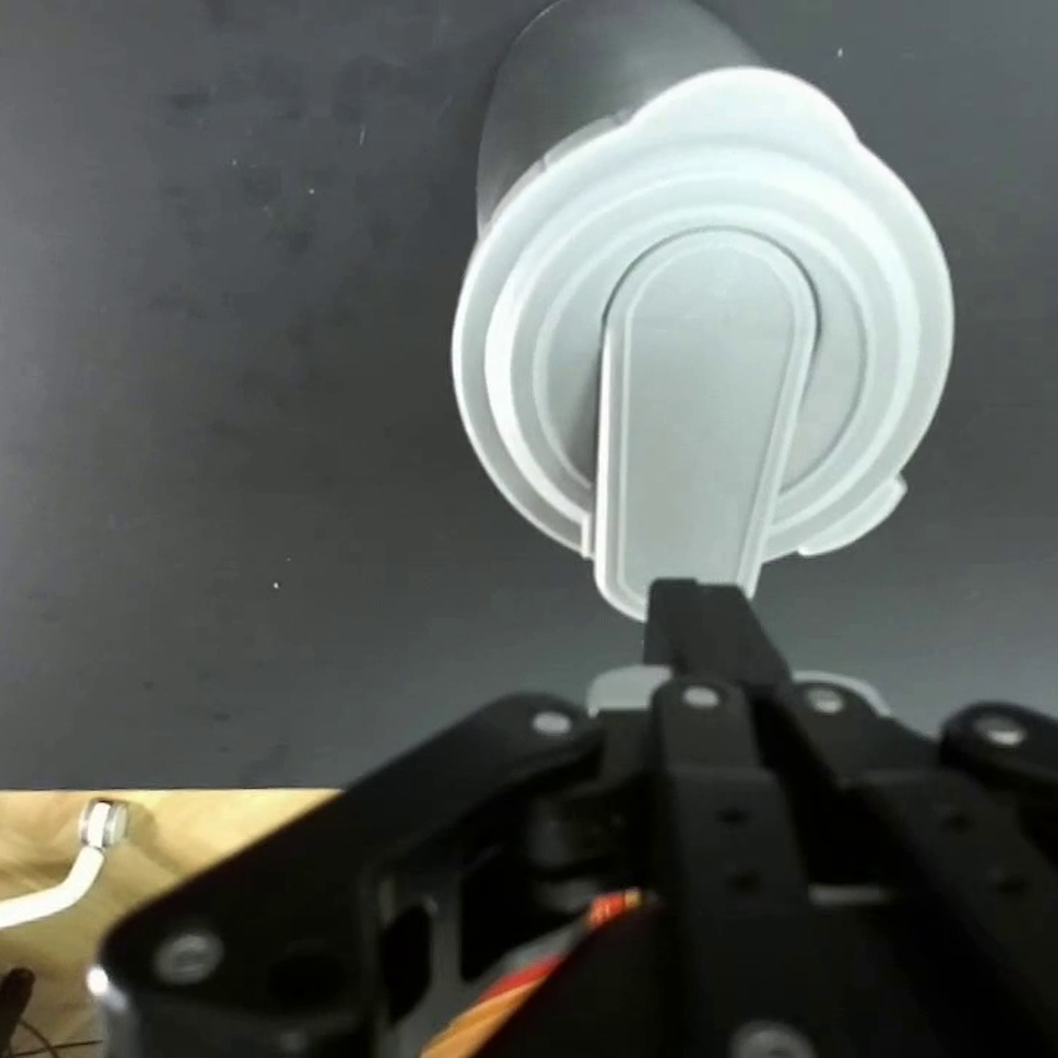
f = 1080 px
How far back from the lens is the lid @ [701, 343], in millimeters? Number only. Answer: 186
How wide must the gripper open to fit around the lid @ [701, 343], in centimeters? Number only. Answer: 8.7
